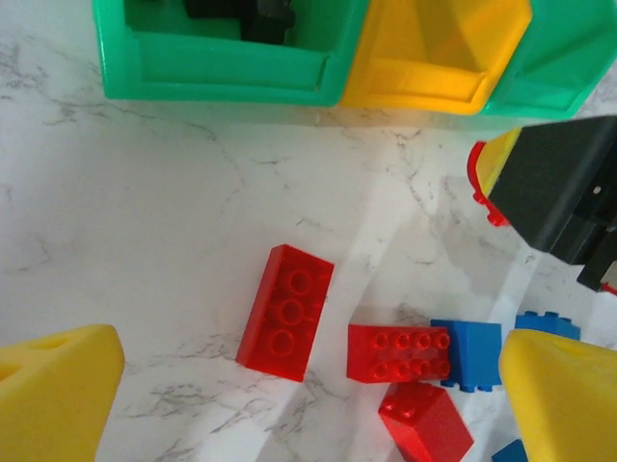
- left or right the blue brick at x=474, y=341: Right.
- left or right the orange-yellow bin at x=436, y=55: Right.
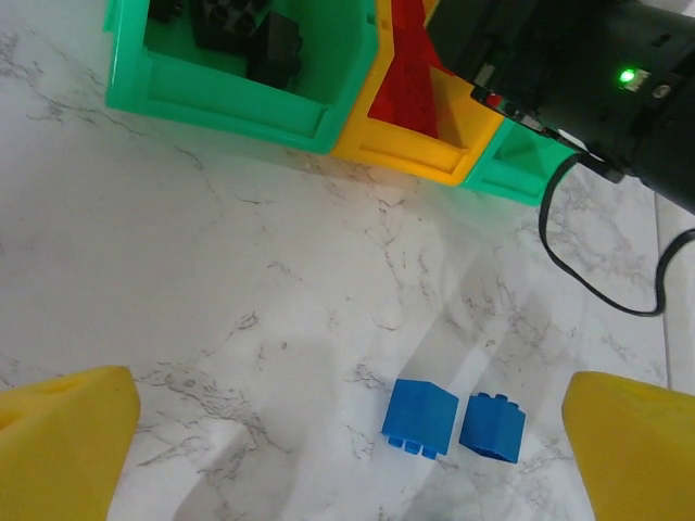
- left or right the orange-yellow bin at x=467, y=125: Right.
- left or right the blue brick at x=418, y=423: Right.
